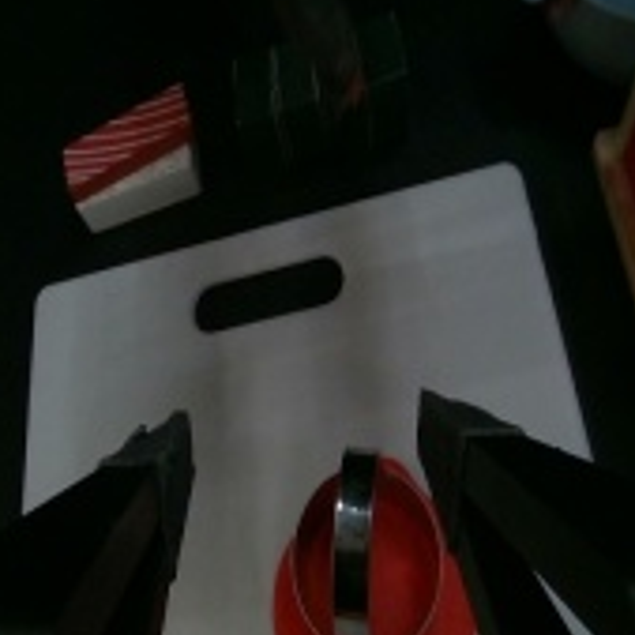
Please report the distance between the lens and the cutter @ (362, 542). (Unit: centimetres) Close to 20.0 centimetres.
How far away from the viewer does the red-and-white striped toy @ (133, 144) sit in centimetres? Approximately 34.4 centimetres.
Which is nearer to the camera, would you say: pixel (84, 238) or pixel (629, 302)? Pixel (629, 302), I think.
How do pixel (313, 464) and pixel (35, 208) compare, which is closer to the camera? Going with pixel (313, 464).
